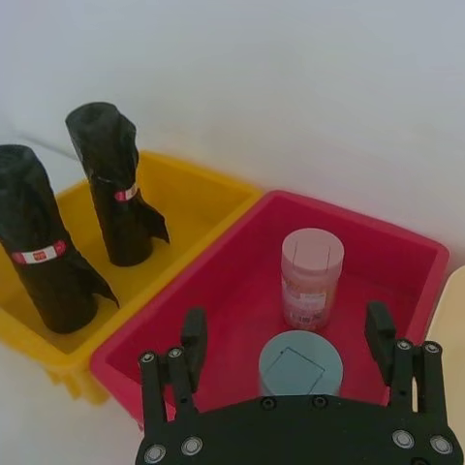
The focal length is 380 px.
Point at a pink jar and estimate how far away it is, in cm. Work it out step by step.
Location: (310, 275)
Edges: (281, 276), (338, 281)
Size in the image = sqrt((338 - 281)^2 + (281 - 276)^2) = 57 px
Physical size: about 4.5 cm
Distance from the camera = focal length * physical size / size in the image = 380 * 4.5 / 57 = 30.0 cm
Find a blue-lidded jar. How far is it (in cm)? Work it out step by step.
Location: (301, 366)
Edges: (259, 363), (341, 362)
Size in the image = sqrt((341 - 259)^2 + (363 - 362)^2) = 82 px
Physical size: about 4.8 cm
Distance from the camera = focal length * physical size / size in the image = 380 * 4.8 / 82 = 22.2 cm
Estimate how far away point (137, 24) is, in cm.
38.5
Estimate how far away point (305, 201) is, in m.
0.376
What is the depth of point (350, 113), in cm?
32.3
